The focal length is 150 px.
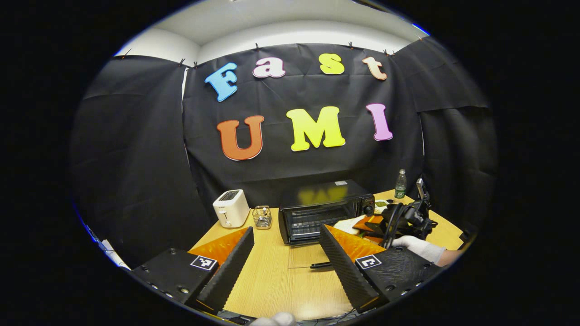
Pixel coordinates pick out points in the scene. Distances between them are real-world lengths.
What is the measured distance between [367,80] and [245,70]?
0.887 m

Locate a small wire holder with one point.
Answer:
(262, 217)

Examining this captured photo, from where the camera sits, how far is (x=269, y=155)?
86.0 cm

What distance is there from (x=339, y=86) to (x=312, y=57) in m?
0.336

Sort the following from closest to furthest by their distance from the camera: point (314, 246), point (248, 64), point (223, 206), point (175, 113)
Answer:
1. point (314, 246)
2. point (223, 206)
3. point (175, 113)
4. point (248, 64)

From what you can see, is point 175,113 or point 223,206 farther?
point 175,113

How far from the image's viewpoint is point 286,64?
2.571 ft

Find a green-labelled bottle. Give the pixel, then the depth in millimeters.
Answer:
[401,185], 532 millimeters

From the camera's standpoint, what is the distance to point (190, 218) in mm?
715

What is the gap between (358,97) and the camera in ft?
2.613

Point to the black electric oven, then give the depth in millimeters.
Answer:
[324, 206], 432 millimeters

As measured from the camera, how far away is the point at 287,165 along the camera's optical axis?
0.860m

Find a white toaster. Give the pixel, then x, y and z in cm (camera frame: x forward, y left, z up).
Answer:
(231, 208), at (58.3, 25.3, -21.6)

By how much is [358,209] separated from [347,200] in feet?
0.221

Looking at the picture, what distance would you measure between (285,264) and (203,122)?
3.255 feet

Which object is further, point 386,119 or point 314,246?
point 386,119

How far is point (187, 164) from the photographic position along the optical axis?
773 mm

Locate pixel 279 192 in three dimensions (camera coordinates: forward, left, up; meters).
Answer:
(0.867, 0.054, -0.187)

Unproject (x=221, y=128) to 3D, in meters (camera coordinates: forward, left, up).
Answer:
(0.830, 0.426, 0.272)

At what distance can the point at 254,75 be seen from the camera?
0.796m

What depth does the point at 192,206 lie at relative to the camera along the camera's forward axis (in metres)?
0.761
